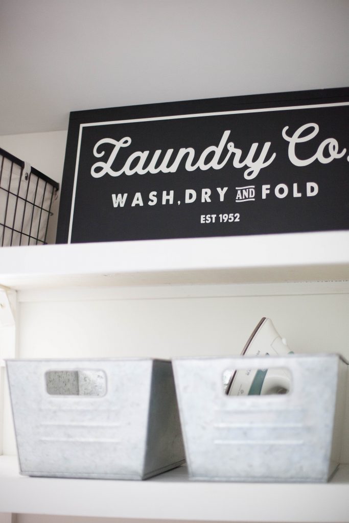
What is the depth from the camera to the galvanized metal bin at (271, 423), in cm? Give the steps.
Opposite edges: (179, 416), (344, 416)
Real span across the line of sight ≈ 23.4 cm
Span in the image = 344 − 179 = 165 px
Focal length ≈ 540 px
Depth = focal length × real span / span in the image = 540 × 23.4 / 165 = 76.6 cm
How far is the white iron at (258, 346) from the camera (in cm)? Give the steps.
Opposite edges: (263, 317), (263, 395)
Real span across the line of sight ≈ 13.5 cm
Span in the image = 395 − 317 = 78 px
Depth = focal length × real span / span in the image = 540 × 13.5 / 78 = 93.5 cm
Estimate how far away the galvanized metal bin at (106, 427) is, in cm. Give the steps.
Opposite edges: (12, 417), (180, 417)
Real span across the line of sight ≈ 25.8 cm
Span in the image = 180 − 12 = 168 px
Depth = focal length × real span / span in the image = 540 × 25.8 / 168 = 82.9 cm
